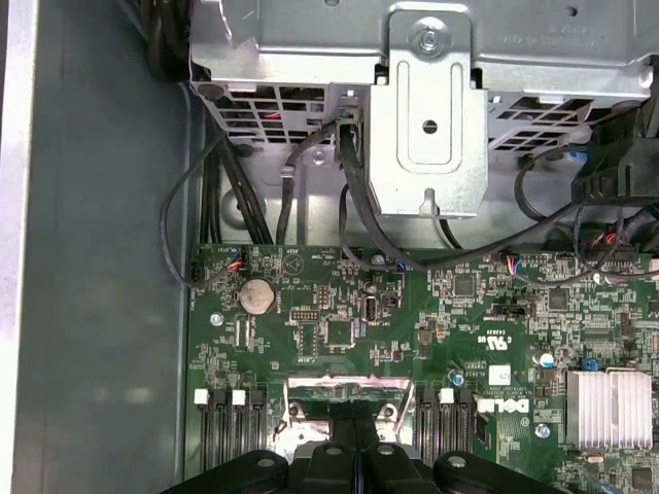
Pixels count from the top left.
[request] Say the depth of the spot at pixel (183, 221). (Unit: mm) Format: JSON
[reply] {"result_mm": 231}
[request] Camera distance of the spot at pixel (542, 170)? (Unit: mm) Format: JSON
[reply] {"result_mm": 263}
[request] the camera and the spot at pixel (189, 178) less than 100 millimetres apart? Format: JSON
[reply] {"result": false}
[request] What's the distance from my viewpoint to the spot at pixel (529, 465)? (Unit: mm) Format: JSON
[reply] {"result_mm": 241}
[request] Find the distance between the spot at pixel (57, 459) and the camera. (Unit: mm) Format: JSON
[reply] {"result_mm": 118}
